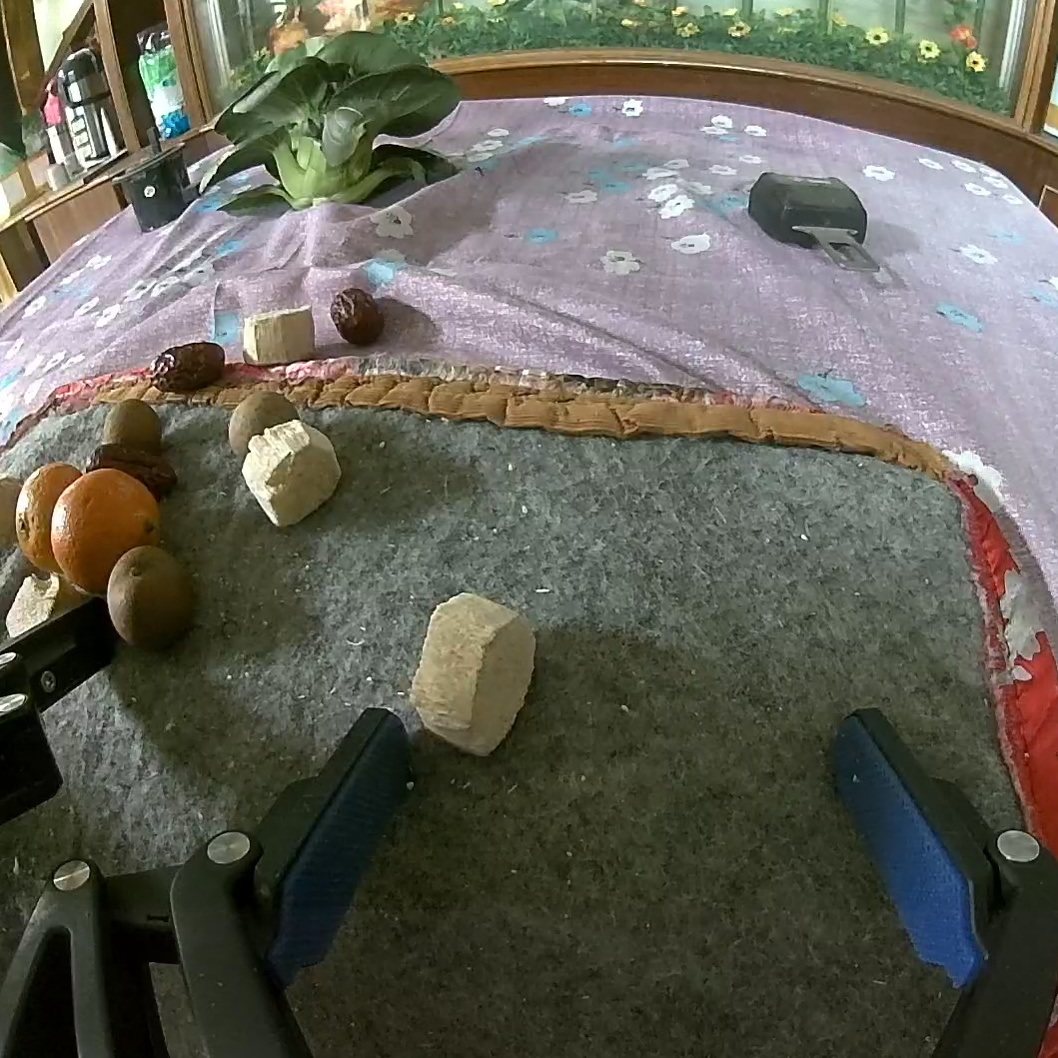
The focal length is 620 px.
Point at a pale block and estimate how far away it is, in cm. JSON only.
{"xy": [475, 674], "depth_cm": 10.5}
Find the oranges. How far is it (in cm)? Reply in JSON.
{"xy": [105, 529], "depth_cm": 11.7}
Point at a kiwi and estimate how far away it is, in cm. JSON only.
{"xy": [150, 597], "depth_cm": 11.4}
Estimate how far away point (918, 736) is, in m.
0.110
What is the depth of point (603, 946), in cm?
9.1
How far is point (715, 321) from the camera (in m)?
0.210
